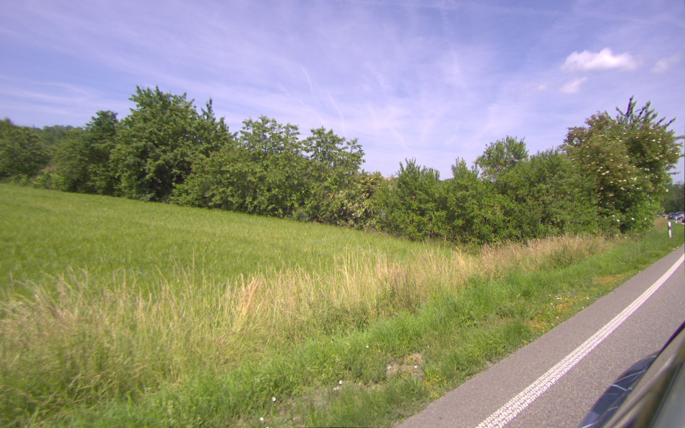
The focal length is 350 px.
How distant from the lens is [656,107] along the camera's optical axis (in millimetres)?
25043

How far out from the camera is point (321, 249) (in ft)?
44.4

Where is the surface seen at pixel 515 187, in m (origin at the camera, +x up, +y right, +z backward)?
(1.15, 9.46, -18.85)

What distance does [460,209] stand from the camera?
18.1m

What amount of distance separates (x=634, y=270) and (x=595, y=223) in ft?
41.4

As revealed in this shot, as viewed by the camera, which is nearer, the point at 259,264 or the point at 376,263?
the point at 259,264

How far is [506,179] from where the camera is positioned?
18.3m

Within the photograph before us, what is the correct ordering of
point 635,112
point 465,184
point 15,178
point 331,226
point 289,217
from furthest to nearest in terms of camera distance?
1. point 15,178
2. point 635,112
3. point 289,217
4. point 331,226
5. point 465,184

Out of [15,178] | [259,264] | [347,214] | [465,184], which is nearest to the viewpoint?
[259,264]

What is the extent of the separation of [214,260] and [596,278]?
9.63 m

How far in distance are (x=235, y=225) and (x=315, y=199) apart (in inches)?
224

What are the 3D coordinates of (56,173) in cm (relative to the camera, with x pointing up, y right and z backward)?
(296, -2393, -3018)

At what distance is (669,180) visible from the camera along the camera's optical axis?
25706mm

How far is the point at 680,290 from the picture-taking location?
6.77 m

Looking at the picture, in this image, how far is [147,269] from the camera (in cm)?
853

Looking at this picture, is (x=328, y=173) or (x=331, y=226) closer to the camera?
(x=331, y=226)

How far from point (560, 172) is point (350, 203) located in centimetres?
1070

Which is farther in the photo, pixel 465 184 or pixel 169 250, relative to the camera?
pixel 465 184

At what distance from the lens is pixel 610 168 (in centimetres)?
1914

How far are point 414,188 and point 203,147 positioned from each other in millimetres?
17982

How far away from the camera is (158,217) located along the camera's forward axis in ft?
64.6

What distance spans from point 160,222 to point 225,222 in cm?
322

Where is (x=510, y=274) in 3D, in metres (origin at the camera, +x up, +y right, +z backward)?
(-1.59, 4.43, -9.10)
